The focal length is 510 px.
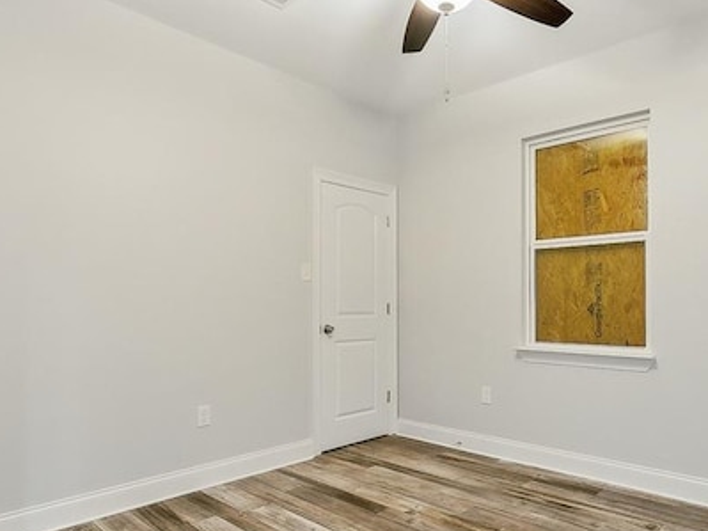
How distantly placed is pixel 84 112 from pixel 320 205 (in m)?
1.53

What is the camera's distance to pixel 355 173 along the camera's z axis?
13.6 ft

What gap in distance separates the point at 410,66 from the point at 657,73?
154 cm

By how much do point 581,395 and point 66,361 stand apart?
2940mm

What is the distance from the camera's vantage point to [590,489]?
2796mm

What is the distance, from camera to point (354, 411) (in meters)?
3.98

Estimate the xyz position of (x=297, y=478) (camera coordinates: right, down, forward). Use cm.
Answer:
(-35, 137, 324)

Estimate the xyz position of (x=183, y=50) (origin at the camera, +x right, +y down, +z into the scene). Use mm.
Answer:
(-977, -1254, 3295)

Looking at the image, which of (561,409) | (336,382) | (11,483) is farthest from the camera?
(336,382)

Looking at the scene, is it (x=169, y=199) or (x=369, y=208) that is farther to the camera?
(x=369, y=208)

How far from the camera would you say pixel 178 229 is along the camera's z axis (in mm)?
3200

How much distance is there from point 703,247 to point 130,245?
3.17m

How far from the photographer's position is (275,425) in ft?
11.6

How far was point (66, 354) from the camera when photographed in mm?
2768

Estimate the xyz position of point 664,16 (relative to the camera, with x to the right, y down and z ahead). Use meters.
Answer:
(1.73, -1.38, 2.76)

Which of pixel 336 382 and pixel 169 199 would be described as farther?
pixel 336 382

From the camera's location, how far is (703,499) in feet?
8.16

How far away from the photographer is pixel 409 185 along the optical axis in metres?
4.33

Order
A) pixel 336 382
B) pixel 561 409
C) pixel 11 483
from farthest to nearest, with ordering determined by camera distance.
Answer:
pixel 336 382 > pixel 561 409 > pixel 11 483

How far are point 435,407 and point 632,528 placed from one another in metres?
1.83

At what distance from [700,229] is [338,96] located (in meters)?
2.68

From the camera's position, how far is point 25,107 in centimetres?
276

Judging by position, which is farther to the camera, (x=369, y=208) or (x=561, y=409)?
(x=369, y=208)
